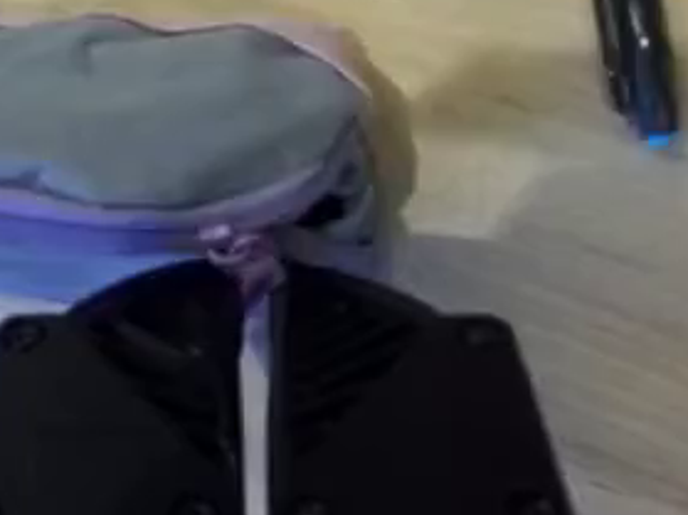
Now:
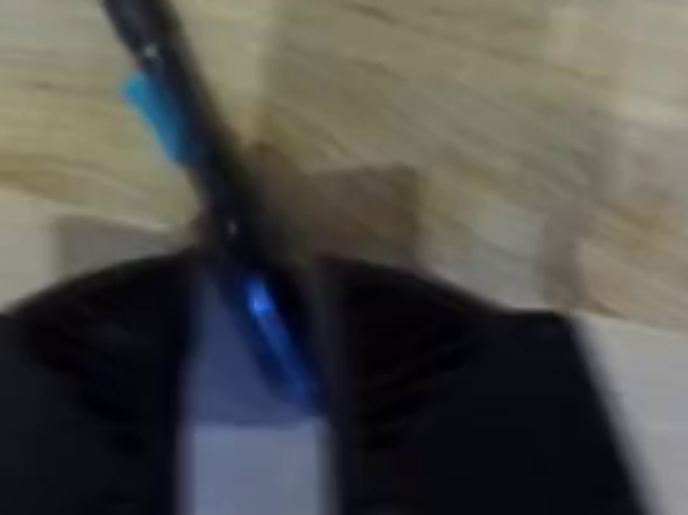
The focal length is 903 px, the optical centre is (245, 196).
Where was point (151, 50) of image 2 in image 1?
out of view
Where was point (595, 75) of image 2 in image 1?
out of view
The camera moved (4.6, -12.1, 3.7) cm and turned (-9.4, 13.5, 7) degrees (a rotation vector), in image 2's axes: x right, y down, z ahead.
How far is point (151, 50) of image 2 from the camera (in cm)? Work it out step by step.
In image 1: out of view, so can't triangulate
Depth ≈ 19.2 cm
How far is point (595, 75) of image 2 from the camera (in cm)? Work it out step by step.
In image 1: out of view, so can't triangulate
Depth ≈ 20.0 cm
